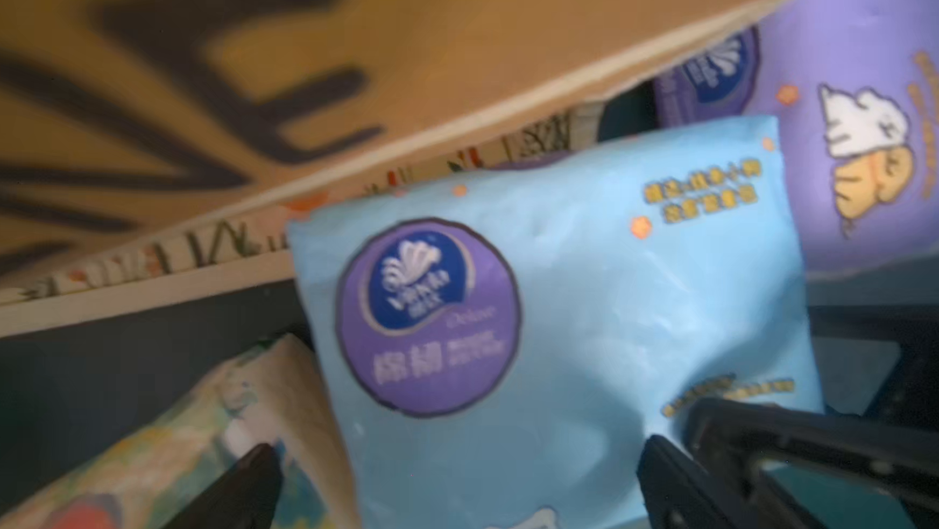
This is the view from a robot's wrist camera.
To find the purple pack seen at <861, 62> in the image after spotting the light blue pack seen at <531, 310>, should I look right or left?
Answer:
Right
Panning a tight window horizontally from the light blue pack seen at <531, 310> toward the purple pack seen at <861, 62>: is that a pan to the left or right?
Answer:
Right
